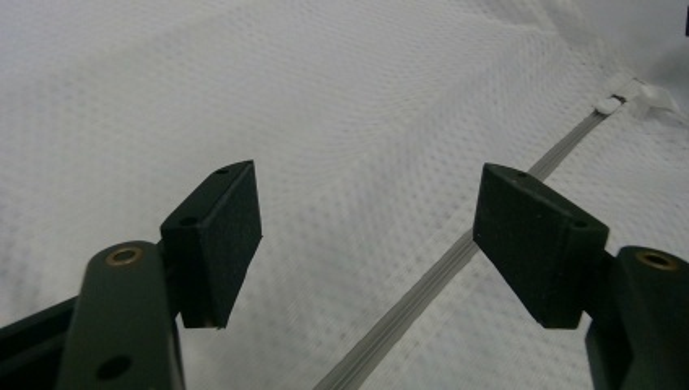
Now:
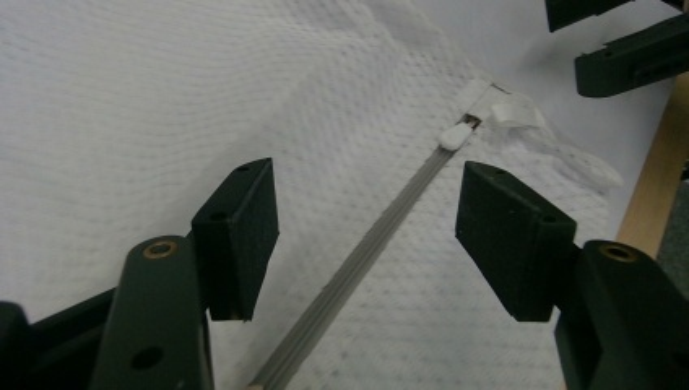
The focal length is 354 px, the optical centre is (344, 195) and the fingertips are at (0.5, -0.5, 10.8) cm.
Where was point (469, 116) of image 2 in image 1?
[616, 96]
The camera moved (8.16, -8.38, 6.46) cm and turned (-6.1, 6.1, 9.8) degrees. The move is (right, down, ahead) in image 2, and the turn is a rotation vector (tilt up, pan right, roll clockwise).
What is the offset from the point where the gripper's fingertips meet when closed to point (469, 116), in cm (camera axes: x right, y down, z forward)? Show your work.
Same point in image 1: (616, 96)
Lens distortion: small
Corrected for the turn = (616, 96) rotated by (6.1, -6.1, -9.8) degrees = (547, 22)
Disparity in y = 22 − 116 = -94 px
Pixels from centre = 22 − 195 = -173 px
Depth = (focal length × move down − pixels from centre × move ahead) ÷ disparity = (354 × (-8.38) − (-173) × 6.46) ÷ (-94) = (-2966.52 − (-1117.58)) ÷ (-94) = -1848.94 ÷ (-94) = 19.7 cm
Right of the camera = (x − centre x) × depth ÷ focal length = (469 − 344) × 19.7 ÷ 354 = 7.0 cm
Down from the camera = (y − centre y) × depth ÷ focal length = (116 − 195) × 19.7 ÷ 354 = -4.4 cm
Offset = (right, down, depth) − fingertips = (7.0, -4.4, 19.7) − (0.5, -0.5, 10.8) = (6.5, -3.9, 8.9) cm
If I closed now, would that point be between the fingertips? no
